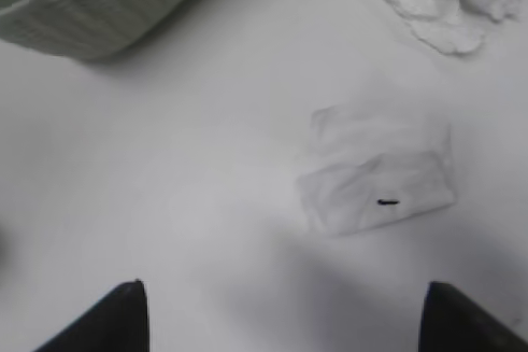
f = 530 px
Hey, are your fingertips off to the left of the flat wad? Answer: Yes
Looking at this image, if the gripper moves 9 inches forward, will the fingertips stop short of the flat wad? Answer: No
